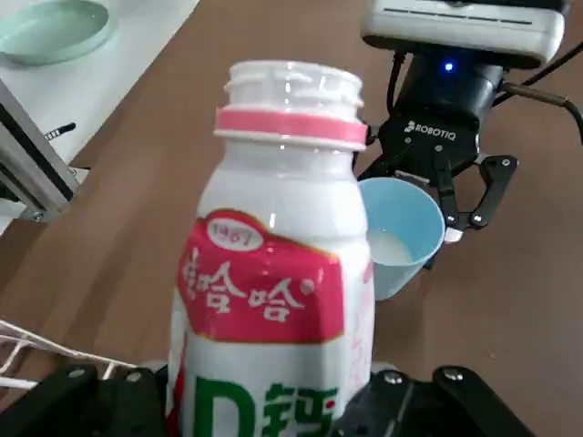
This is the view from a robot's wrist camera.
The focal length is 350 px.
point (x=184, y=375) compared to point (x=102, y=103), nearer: point (x=184, y=375)
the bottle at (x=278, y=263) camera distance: 3.0 inches
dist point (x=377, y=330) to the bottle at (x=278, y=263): 9.2 inches
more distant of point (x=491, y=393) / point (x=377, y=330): point (x=377, y=330)
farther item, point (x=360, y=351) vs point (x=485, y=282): point (x=485, y=282)
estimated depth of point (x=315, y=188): 3.2 inches
